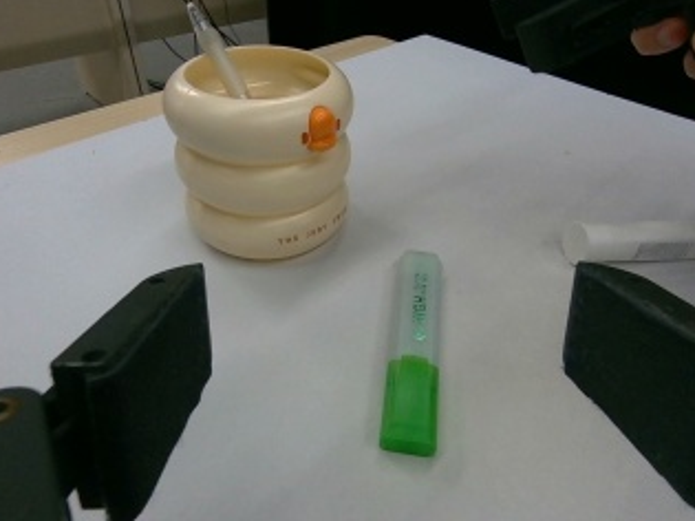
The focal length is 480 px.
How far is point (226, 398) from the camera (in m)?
0.221
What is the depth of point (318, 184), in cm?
26.4
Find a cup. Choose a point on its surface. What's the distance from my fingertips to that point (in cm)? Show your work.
Where the fingertips would meet: pixel (391, 288), depth ~ 11.4 cm
Cup: pixel (261, 144), depth ~ 23.4 cm
Forward = object depth - fingertip depth = 23.4 - 11.4 = 12.0 cm
Right of the fingertips ~ -5.3 cm
Down from the fingertips ~ -6.2 cm
Total distance = sqrt(forward**2 + right**2 + down**2) = sqrt(12.0**2 + (-5.3)**2 + (-6.2)**2) = 14.5 cm
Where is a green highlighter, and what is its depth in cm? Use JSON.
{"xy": [411, 396], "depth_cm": 21.1}
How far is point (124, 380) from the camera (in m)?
0.064
